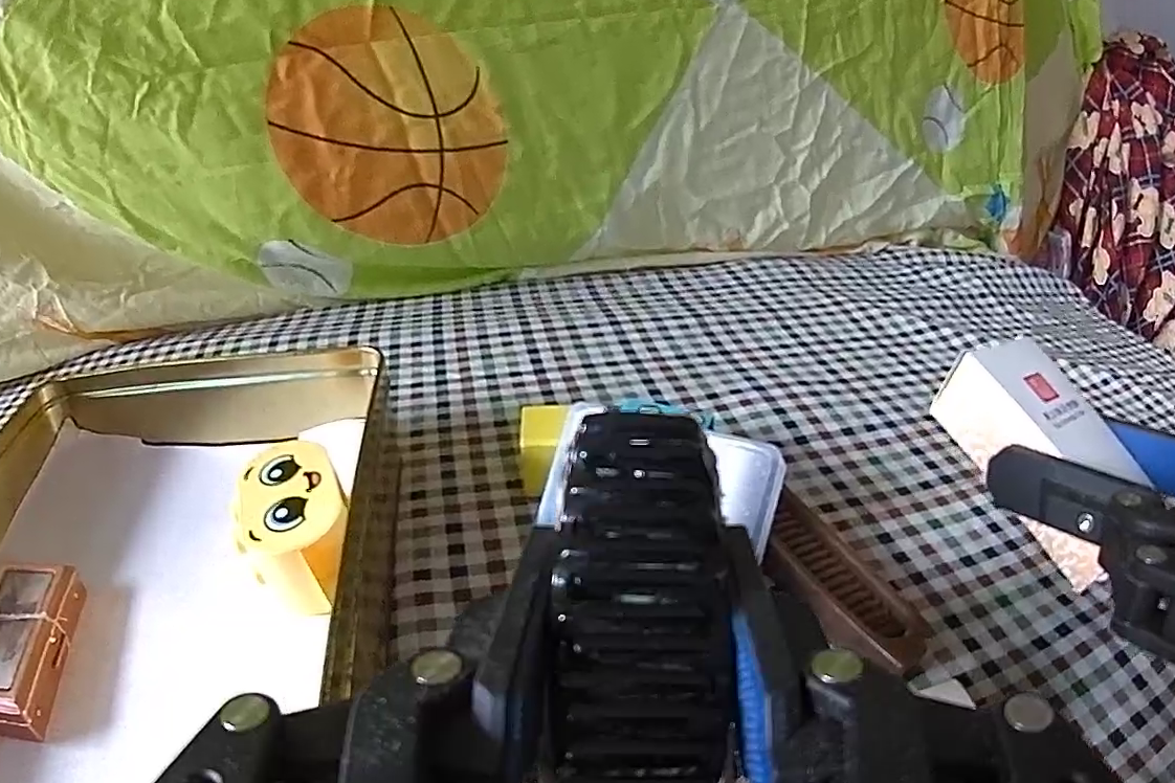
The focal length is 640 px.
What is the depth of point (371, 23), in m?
0.316
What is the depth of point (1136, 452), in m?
0.152
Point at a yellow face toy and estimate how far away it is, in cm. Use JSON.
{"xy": [290, 507], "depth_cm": 18.6}
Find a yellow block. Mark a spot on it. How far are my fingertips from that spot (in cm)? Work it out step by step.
Where the fingertips would meet: at (634, 550), depth: about 13.1 cm
Yellow block: at (540, 421), depth: about 26.0 cm
Forward = object depth - fingertip depth = 26.0 - 13.1 = 12.9 cm
Right of the fingertips: about -3.9 cm
Down from the fingertips: about -1.9 cm
Distance = sqrt(forward^2 + right^2 + down^2) = sqrt(12.9^2 + (-3.9)^2 + (-1.9)^2) = 13.6 cm
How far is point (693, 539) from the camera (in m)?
0.098
